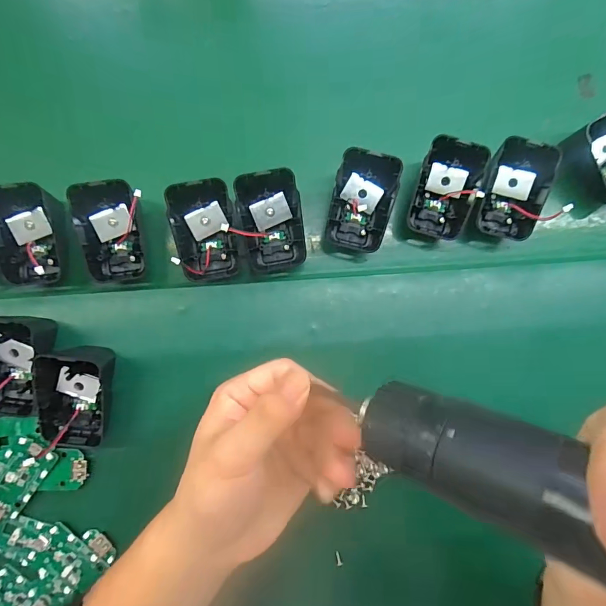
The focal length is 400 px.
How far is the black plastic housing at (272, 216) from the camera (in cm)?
29.4
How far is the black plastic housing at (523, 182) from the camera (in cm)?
30.0
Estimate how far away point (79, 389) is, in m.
0.251
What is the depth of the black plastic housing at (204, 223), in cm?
29.2
